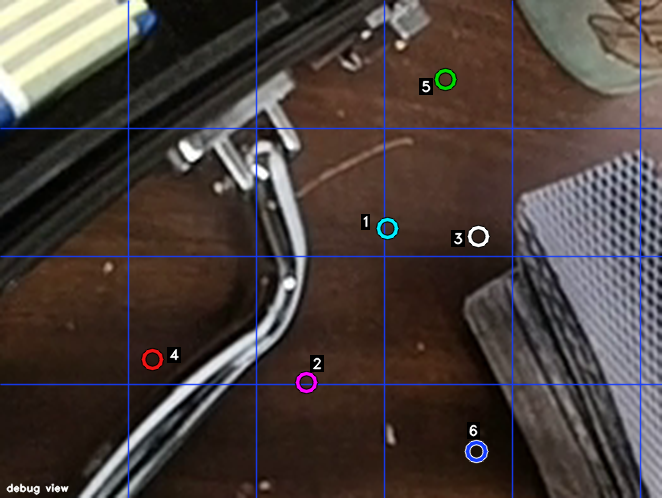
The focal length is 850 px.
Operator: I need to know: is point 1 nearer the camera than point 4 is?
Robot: No
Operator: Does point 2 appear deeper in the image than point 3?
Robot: No
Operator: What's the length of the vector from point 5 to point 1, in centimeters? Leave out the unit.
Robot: 5.7
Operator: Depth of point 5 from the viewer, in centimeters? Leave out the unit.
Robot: 23.5
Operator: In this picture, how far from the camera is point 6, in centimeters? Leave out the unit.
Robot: 19.6
